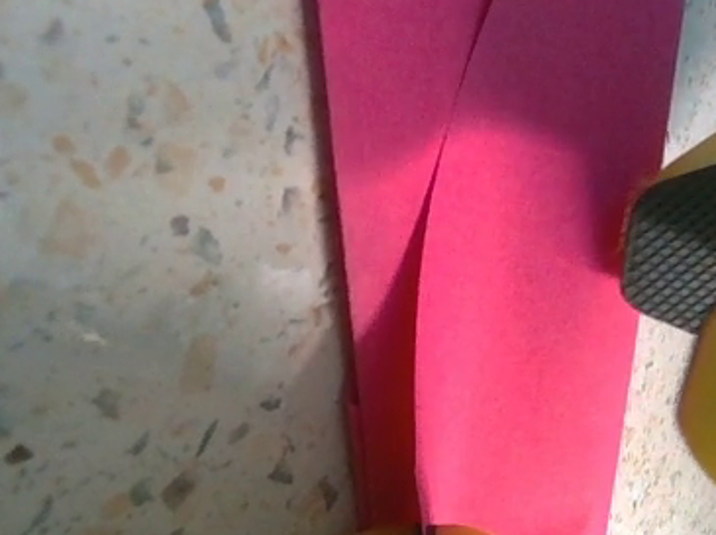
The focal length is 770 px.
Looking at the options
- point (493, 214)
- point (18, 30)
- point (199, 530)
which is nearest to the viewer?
point (18, 30)

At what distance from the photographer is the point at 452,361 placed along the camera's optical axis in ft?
0.299

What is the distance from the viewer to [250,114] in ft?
0.209

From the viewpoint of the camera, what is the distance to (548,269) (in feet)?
0.332

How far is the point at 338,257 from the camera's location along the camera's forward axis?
0.076 m

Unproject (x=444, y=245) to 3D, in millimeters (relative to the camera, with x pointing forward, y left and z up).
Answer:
(86, -10, 2)

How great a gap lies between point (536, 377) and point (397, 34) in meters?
0.054

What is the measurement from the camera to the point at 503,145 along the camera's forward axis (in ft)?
0.292

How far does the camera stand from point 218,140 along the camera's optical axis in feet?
0.203

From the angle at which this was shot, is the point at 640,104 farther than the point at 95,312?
Yes

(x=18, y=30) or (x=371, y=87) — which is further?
(x=371, y=87)

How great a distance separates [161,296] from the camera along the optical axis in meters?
0.061

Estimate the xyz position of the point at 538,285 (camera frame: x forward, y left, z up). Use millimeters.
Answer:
(101, -24, -2)

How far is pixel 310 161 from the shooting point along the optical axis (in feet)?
0.231

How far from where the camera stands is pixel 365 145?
0.073m

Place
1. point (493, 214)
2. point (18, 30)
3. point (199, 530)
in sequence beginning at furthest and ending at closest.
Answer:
point (493, 214) → point (199, 530) → point (18, 30)

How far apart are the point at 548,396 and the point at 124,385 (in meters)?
0.067

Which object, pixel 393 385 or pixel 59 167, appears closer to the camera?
pixel 59 167

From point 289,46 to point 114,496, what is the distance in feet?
0.130

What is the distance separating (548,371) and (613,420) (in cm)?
2.5

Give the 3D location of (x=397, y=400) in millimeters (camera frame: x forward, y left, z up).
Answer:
(86, -5, -15)
